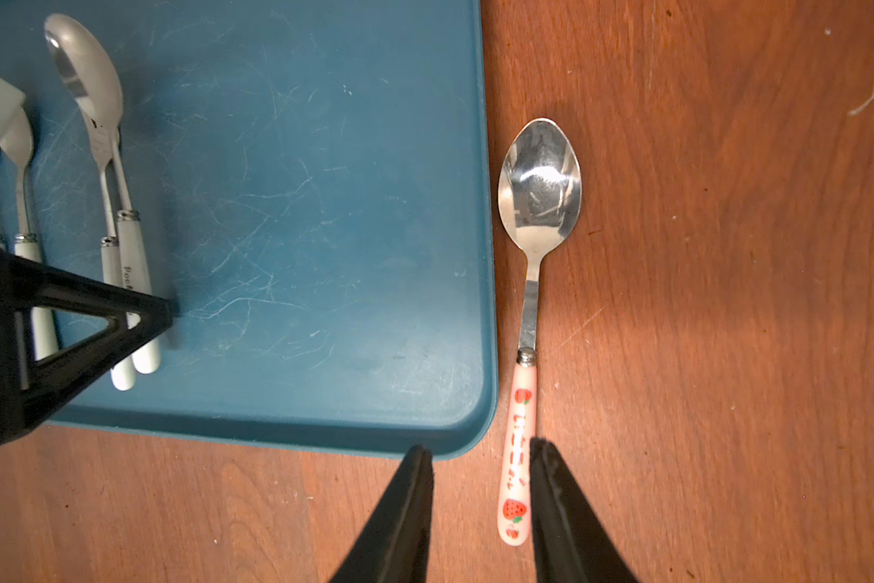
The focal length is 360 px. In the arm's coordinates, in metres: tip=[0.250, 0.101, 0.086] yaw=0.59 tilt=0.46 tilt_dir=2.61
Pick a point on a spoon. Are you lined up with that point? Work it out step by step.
Spoon: at (540, 179)
Spot straight below the gripper: (519, 375)
Offset right in the image ≈ 0.008 m
Offset up in the image ≈ 0.079 m
Image right, in the arm's axes = (cos(yaw), sin(yaw)) = (cos(0.59), sin(0.59)) = (0.831, 0.556)
Image up, in the arm's axes = (-sin(yaw), cos(yaw)) = (-0.556, 0.831)
Move = offset right · image right + offset up · image up = 0.008 · (0.831, 0.556) + 0.079 · (-0.556, 0.831) = (-0.037, 0.070) m
Target = tip + move = (0.250, 0.101) + (-0.037, 0.070) = (0.213, 0.171) m
Length of the move = √((-0.037)² + 0.070²) = 0.079 m
Lined up (within 0.02 m)? 0.079 ≥ 0.02, so no
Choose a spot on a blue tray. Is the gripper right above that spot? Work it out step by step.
Blue tray: at (297, 57)
Spot straight below the gripper: (519, 375)
Offset right in the image ≈ -0.112 m
Offset up in the image ≈ 0.139 m
Image right, in the arm's axes = (cos(yaw), sin(yaw)) = (cos(0.59), sin(0.59)) = (0.831, 0.556)
Image up, in the arm's axes = (-sin(yaw), cos(yaw)) = (-0.556, 0.831)
Move = offset right · image right + offset up · image up = -0.112 · (0.831, 0.556) + 0.139 · (-0.556, 0.831) = (-0.170, 0.053) m
Target = tip + move = (0.250, 0.101) + (-0.170, 0.053) = (0.080, 0.154) m
Length of the move = √((-0.170)² + 0.053²) = 0.178 m
Lined up (within 0.02 m)? 0.178 ≥ 0.02, so no
